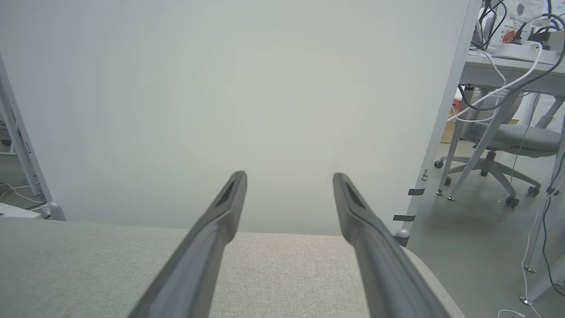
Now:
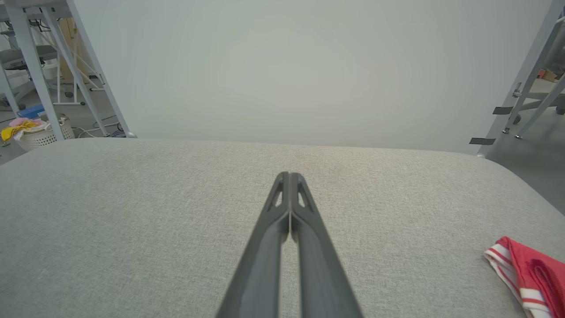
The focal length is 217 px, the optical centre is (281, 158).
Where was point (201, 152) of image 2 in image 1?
[106, 247]
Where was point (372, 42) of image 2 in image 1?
[296, 132]
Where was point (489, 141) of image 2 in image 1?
[410, 218]
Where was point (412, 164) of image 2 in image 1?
[323, 260]
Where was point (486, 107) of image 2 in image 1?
[402, 188]
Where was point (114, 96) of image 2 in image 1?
[39, 164]
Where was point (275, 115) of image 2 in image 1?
[210, 192]
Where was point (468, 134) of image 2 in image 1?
[391, 212]
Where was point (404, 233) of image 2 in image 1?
out of view
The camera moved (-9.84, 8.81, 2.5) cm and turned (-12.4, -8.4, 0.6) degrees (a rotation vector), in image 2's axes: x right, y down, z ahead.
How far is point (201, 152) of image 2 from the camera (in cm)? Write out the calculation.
In image 1: (106, 247)
Lens distortion: too large to triangulate
Depth by eye ≈ 43.2 cm
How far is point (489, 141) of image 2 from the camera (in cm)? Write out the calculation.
In image 1: (410, 218)
Lens distortion: too large to triangulate
Depth by eye ≈ 59.3 cm
